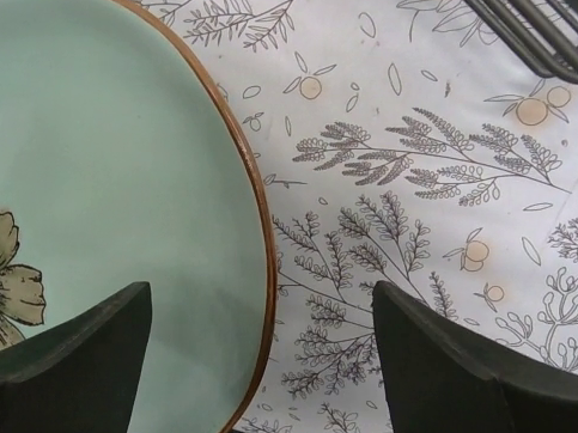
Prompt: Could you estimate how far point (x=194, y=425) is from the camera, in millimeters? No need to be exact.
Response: 162mm

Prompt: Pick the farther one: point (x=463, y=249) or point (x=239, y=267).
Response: point (x=463, y=249)

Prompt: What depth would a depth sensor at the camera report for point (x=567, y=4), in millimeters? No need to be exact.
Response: 185mm

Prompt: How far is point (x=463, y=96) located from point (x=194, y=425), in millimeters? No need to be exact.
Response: 164mm

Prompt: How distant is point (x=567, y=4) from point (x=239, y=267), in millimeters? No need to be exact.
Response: 159mm

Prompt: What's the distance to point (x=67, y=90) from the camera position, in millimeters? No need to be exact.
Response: 179mm

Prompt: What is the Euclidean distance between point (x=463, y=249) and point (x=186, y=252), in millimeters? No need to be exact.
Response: 117mm

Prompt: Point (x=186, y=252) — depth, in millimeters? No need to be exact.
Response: 170mm

